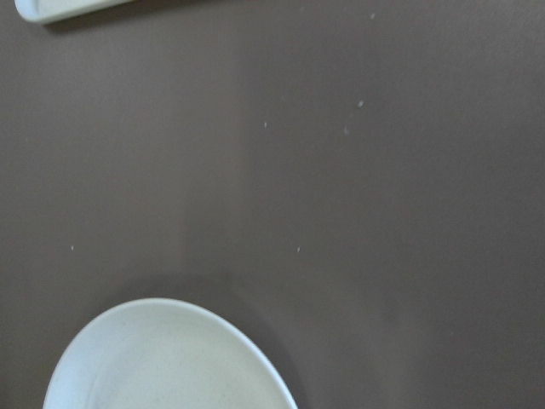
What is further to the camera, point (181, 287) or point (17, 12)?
point (17, 12)

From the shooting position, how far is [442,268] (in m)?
0.204

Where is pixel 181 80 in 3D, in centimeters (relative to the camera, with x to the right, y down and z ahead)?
(-6.3, -8.4, 27.0)

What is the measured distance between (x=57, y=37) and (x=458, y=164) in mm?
323

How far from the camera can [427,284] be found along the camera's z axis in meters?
0.206

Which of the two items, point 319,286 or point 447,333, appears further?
point 319,286

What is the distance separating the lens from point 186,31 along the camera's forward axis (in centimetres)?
27.3

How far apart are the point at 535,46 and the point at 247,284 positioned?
199 mm

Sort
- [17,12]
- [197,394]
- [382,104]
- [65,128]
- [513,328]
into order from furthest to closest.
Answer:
[17,12] → [65,128] → [197,394] → [382,104] → [513,328]

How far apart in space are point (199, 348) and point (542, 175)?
0.714ft

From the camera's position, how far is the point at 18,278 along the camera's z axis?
12.64 inches

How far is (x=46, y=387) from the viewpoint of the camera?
30.5 centimetres

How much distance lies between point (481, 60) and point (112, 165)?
0.245 meters

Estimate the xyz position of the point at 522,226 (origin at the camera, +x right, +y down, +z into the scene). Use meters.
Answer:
(0.122, 0.011, 0.192)

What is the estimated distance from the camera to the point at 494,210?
7.76 inches

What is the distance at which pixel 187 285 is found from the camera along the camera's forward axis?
0.865 ft

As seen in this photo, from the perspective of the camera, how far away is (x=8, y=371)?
1.050 feet

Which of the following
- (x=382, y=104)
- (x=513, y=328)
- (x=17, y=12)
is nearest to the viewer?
(x=513, y=328)

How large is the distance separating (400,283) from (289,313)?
0.067 meters

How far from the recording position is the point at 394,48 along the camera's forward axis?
21.9 cm

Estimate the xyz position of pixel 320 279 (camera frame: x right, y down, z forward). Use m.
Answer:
(0.027, 0.044, 0.225)

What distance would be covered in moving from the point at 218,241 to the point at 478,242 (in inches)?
5.85
